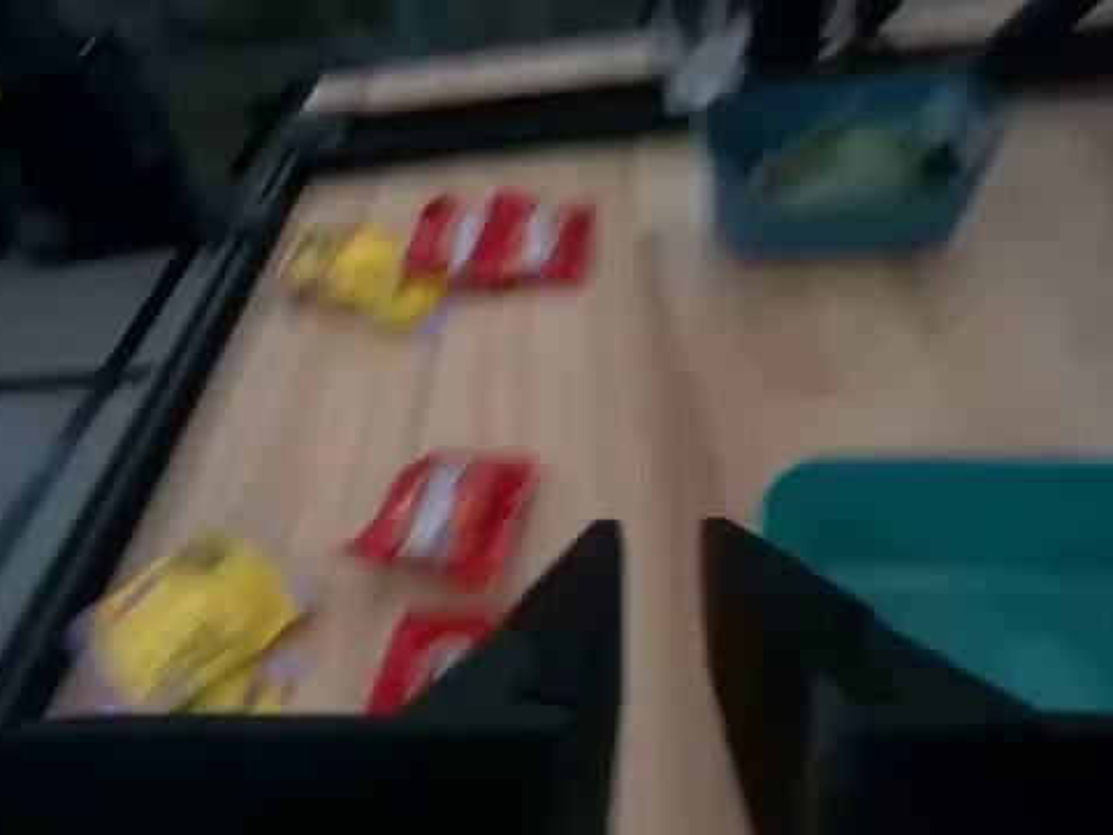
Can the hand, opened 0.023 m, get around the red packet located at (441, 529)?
No.
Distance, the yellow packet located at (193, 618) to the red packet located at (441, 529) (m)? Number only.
0.103
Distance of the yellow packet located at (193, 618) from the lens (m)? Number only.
0.297
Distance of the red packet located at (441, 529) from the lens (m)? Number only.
0.306
